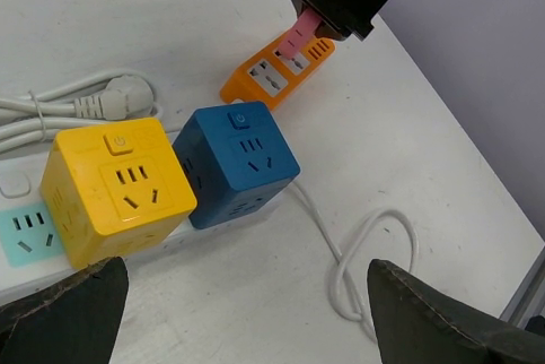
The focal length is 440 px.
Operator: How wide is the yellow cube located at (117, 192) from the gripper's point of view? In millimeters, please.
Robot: 77 mm
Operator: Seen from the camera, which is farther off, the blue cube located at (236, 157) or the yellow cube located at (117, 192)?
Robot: The blue cube
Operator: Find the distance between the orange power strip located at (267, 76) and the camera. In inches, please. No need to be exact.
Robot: 16 in
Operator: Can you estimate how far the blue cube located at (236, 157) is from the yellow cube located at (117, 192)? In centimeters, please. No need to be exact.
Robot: 8 cm
